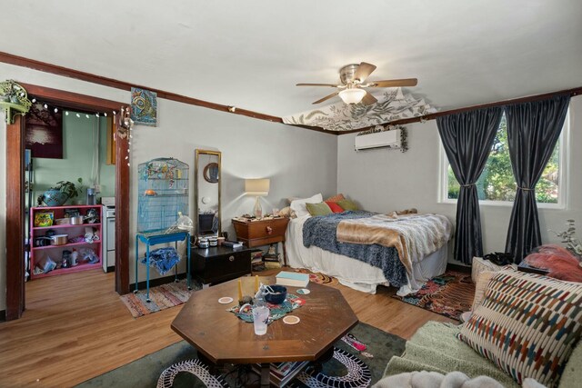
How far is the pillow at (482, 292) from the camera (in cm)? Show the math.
Edges: (489, 270), (471, 310)
Actual size ≈ 25.7 cm
Apparent size = √((489 − 471)² + (310 − 270)²) = 44 px
Focal length ≈ 280 px
Distance = focal length × actual size ÷ apparent size = 280 × 25.7 ÷ 44 = 163.5 cm
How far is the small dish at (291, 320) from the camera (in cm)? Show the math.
Edges: (282, 320), (300, 320)
Actual size ≈ 10.4 cm
Apparent size = 300 − 282 = 18 px
Distance = focal length × actual size ÷ apparent size = 280 × 10.4 ÷ 18 = 161.8 cm
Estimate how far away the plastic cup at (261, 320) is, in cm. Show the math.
Edges: (260, 306), (262, 335)
Actual size ≈ 15.7 cm
Apparent size = √((262 − 260)² + (335 − 306)²) = 29 px
Distance = focal length × actual size ÷ apparent size = 280 × 15.7 ÷ 29 = 151.6 cm
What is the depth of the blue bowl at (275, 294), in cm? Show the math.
Edges: (264, 293), (287, 293)
Actual size ≈ 14.6 cm
Apparent size = 287 − 264 = 23 px
Distance = focal length × actual size ÷ apparent size = 280 × 14.6 ÷ 23 = 177.7 cm
